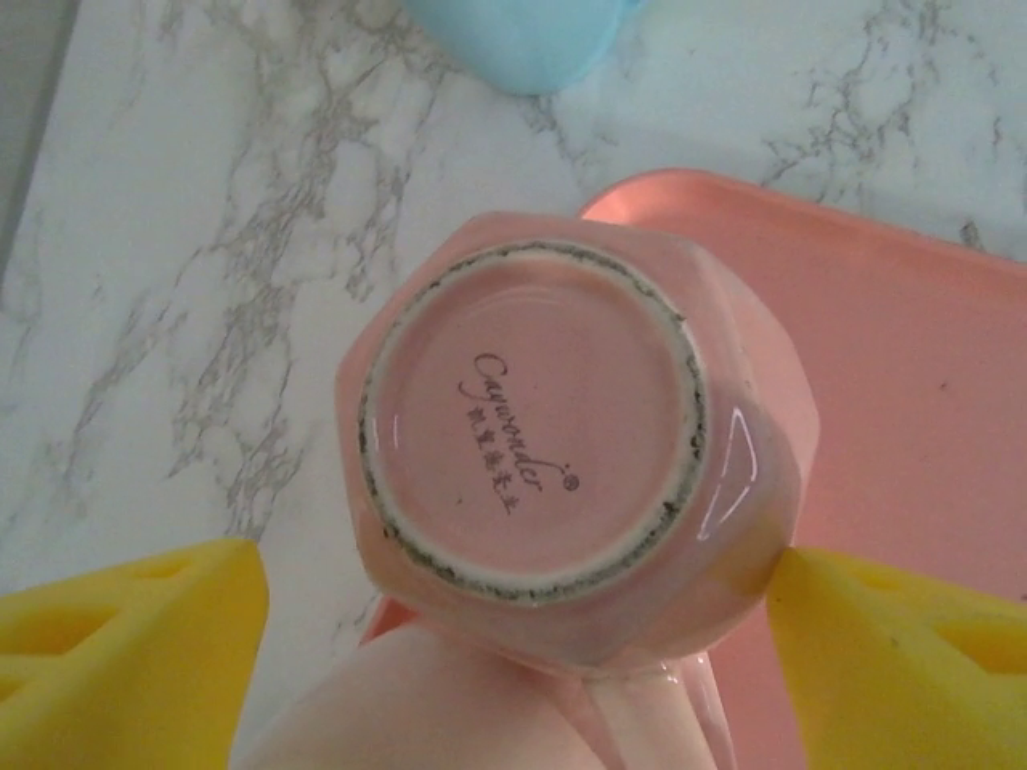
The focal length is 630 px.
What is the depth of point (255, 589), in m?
0.093
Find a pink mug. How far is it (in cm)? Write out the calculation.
Location: (546, 435)
Endpoints: (526, 658), (612, 226)
Size in pixels = sqrt((612 - 526)^2 + (658 - 226)^2) = 440 px
Real size ≈ 5.9 cm
Depth = focal length * real size / size in pixels = 630 * 5.9 / 440 = 8.4 cm
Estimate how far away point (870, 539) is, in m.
0.163
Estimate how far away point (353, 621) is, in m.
0.207
